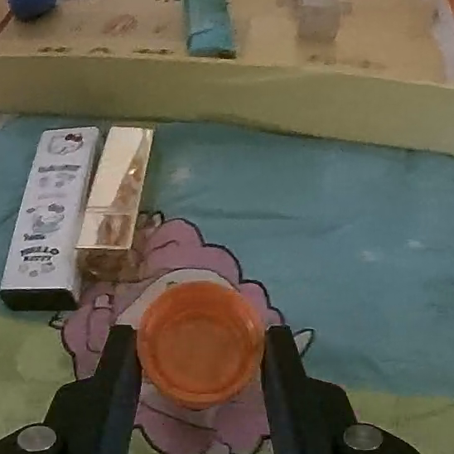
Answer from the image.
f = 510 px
Before the grasp: does the orange cap at pixel (202, 337) fit within a 2 inches grip aperture? Reply YES or NO.
YES.
How far away does the orange cap at pixel (202, 337) sit from the point where this was shot? Round it. Spell it out.
Five inches.
